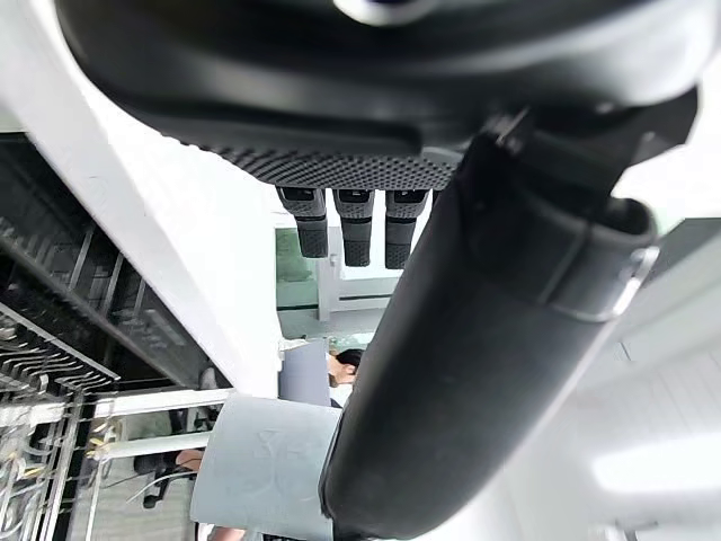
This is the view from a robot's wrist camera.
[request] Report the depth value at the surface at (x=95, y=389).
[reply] That's 63.3 cm.
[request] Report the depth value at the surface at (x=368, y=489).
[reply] That's 8.5 cm.
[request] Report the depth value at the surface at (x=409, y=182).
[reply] That's 8.0 cm.
